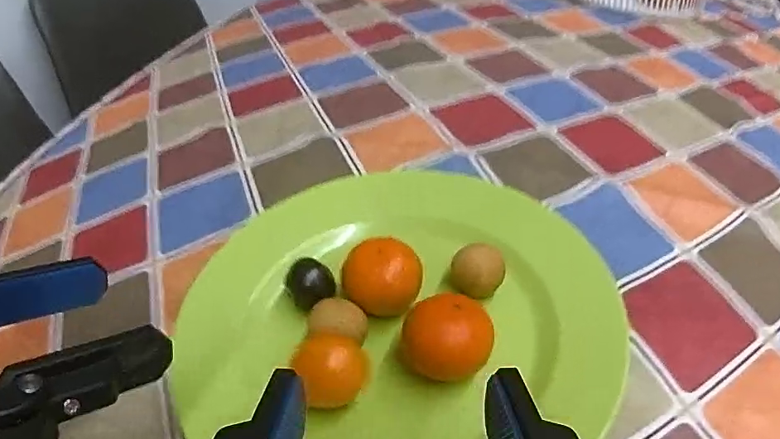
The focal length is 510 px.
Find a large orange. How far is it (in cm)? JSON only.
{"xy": [450, 329], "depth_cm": 20.6}
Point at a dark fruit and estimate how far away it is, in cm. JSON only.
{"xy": [311, 284], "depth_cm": 24.7}
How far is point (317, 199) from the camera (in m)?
0.302
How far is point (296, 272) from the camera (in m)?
0.249
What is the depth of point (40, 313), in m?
0.146
